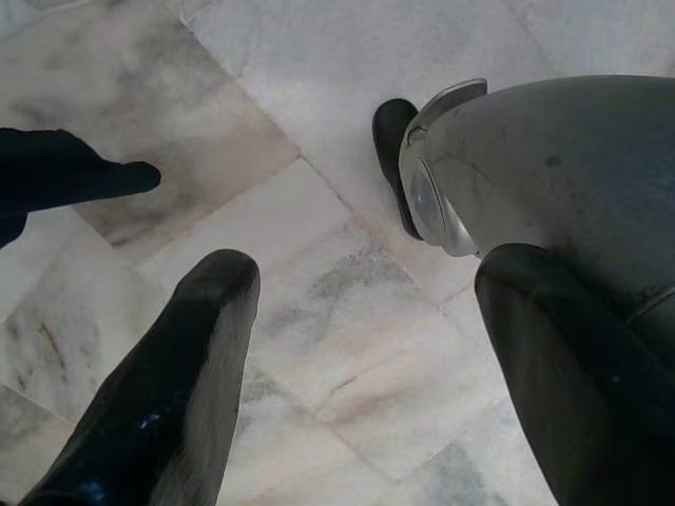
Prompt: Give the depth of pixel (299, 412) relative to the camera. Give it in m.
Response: 0.682 metres

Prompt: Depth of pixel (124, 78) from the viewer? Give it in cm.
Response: 56.2 centimetres

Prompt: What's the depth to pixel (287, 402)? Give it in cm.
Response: 67.8 centimetres

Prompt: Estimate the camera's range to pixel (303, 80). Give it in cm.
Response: 55.3 centimetres

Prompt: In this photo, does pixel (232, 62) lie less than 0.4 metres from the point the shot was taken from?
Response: No

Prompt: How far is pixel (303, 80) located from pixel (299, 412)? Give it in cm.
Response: 50.3 centimetres

